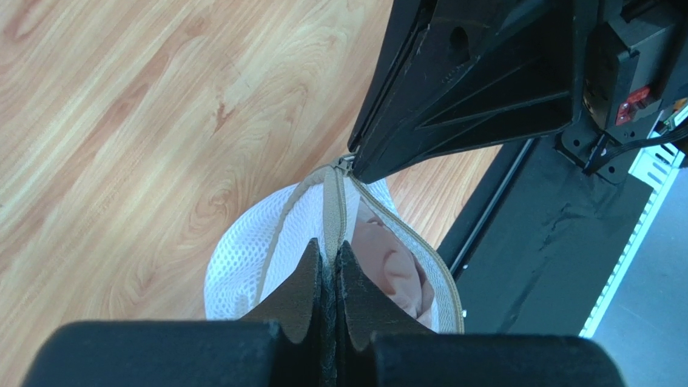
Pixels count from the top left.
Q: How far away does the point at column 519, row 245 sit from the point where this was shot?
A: 33.7 centimeters.
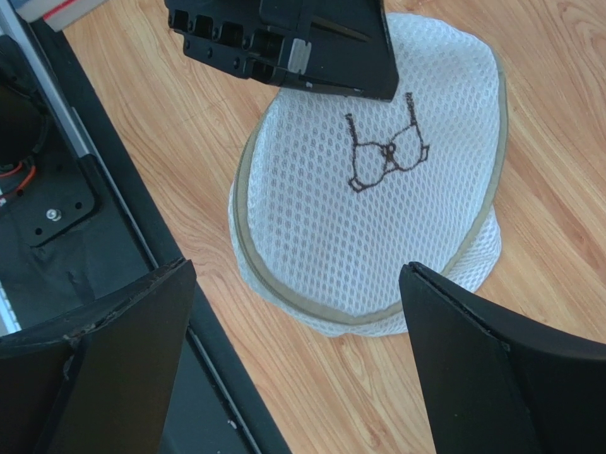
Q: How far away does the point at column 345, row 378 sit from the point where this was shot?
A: 30.3 centimeters.
